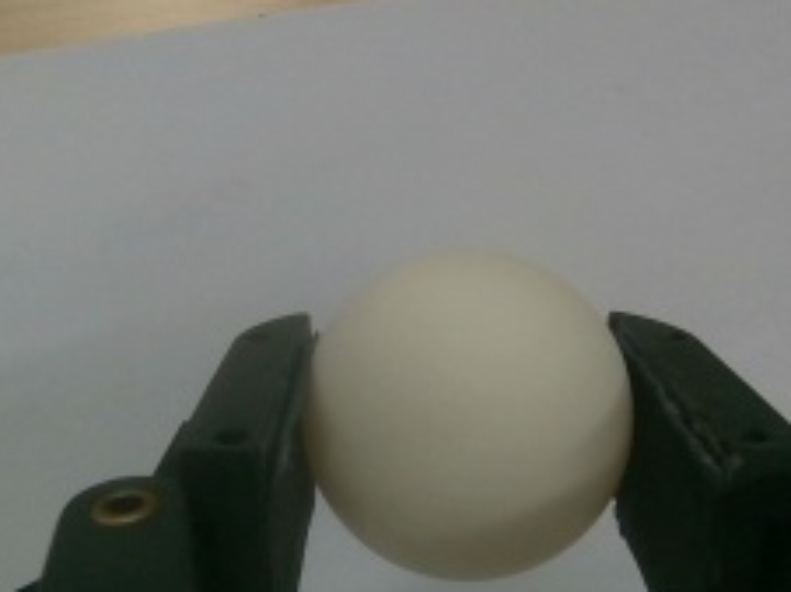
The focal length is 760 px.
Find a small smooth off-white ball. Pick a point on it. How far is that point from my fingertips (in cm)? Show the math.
Where the fingertips would meet: pixel (450, 380), depth ≈ 11.4 cm
Small smooth off-white ball: pixel (470, 394), depth ≈ 7.1 cm
Ahead = object depth - fingertip depth = 7.1 - 11.4 = -4.3 cm
Right of the fingertips ≈ -0.2 cm
Down from the fingertips ≈ -0.2 cm
Straight-line distance = √(ahead² + right² + down²) = √((-4.3)² + (-0.2)² + (-0.2)²) = 4.3 cm
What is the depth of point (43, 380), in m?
0.20
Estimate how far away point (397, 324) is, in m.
0.07
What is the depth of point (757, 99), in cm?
31.8
